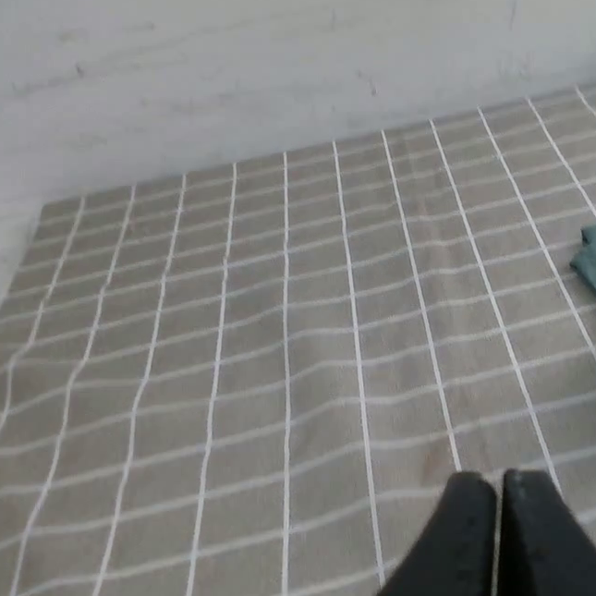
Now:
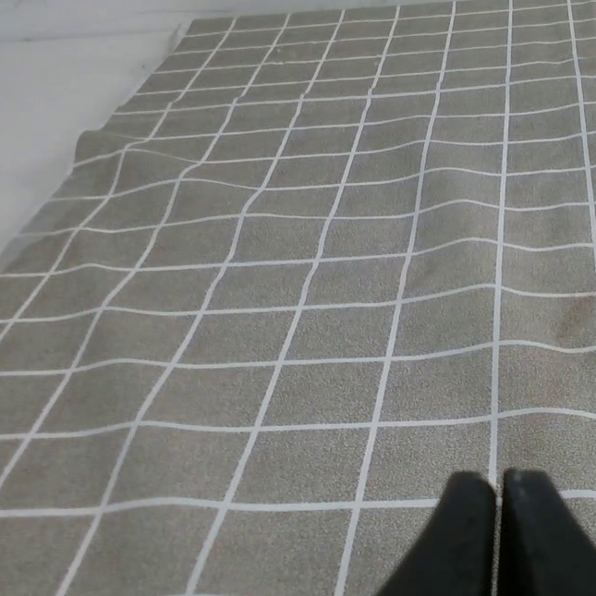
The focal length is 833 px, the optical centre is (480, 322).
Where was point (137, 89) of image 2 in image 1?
[5, 290]
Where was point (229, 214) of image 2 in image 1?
[122, 413]
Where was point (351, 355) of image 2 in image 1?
[254, 534]
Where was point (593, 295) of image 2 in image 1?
[444, 435]
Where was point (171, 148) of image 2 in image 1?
[53, 351]
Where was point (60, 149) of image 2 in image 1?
out of view
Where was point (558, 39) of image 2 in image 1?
[381, 181]
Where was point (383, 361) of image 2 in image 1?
[282, 535]
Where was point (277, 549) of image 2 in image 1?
out of view
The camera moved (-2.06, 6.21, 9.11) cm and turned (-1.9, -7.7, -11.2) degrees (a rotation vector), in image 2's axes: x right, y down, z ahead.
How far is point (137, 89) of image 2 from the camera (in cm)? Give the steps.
Same point in image 1: (5, 290)
Lens distortion: small
Without the rotation = (5, 290) rotated by (1.9, 7.7, 11.2) degrees = (158, 189)
Disparity in y = 189 − 89 = 100 px
Pixels from centre = 189 − 322 = -133 px
Depth = (focal length × move down − pixels from centre × move ahead) / disparity = (833 × 6.21 − (-133) × 9.11) / 100 = (5172.93 − (-1211.63)) / 100 = 6384.56 / 100 = 63.8 cm
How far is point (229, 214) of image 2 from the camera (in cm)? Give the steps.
Same point in image 1: (122, 413)
Lens distortion: small
Without the rotation = (122, 413) rotated by (1.9, 7.7, 11.2) degrees = (240, 325)
Disparity in y = 325 − 214 = 111 px
Pixels from centre = 325 − 322 = 3 px
Depth = (focal length × move down − pixels from centre × move ahead) / disparity = (833 × 6.21 − 3 × 9.11) / 111 = (5172.93 − 27.33) / 111 = 5145.6 / 111 = 46.4 cm
